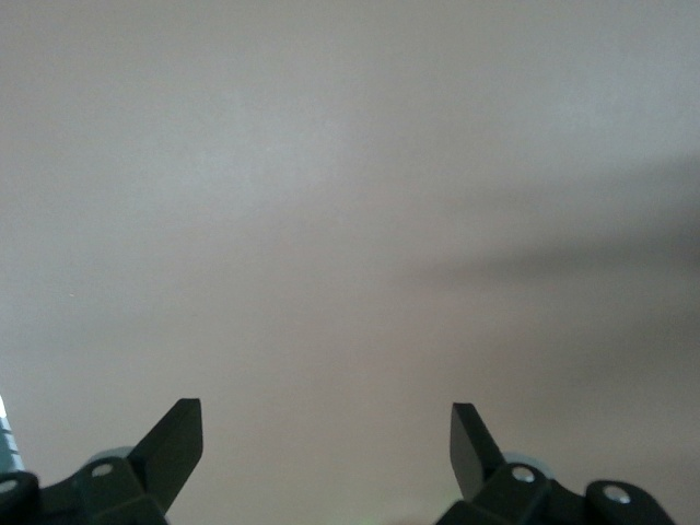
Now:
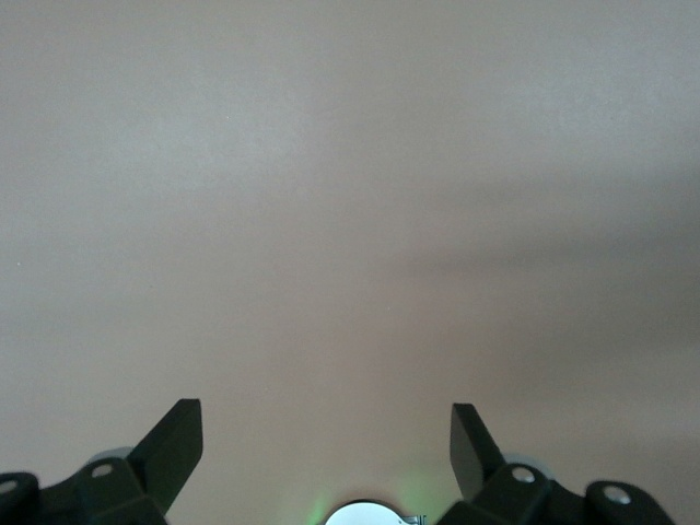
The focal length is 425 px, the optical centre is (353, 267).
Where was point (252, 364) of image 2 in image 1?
[287, 378]
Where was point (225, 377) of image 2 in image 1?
[261, 392]
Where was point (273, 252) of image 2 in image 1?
[307, 265]
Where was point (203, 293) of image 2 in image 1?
[238, 308]
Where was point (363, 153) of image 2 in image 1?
[395, 163]
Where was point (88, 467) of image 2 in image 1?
on the gripper
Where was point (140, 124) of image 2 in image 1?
[173, 143]
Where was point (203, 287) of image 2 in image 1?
[238, 302]
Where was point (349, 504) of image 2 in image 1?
out of view
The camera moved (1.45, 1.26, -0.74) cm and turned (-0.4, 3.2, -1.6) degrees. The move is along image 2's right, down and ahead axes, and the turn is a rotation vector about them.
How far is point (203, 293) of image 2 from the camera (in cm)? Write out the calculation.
Same point in image 1: (238, 308)
Lens distortion: small
With the camera's turn undone = (238, 308) rotated by (0.4, -3.2, 1.6) degrees = (211, 302)
Parallax in y = 302 - 293 = 9 px, too small to triangulate
Depth by eye: about 62.3 cm
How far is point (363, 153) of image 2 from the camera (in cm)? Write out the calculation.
Same point in image 1: (395, 163)
Lens distortion: small
With the camera's turn undone = (395, 163) rotated by (0.4, -3.2, 1.6) degrees = (374, 161)
Parallax in x = 374 - 363 = 11 px
Pixels from centre = 374 - 353 = 21 px
Depth = (focal length * move right - pixels from centre * move ahead) / parallax = (425 * 1.45 - 21 * (-0.74)) / 11 = (616.25 - (-15.54)) / 11 = 631.79 / 11 = 57.4 cm
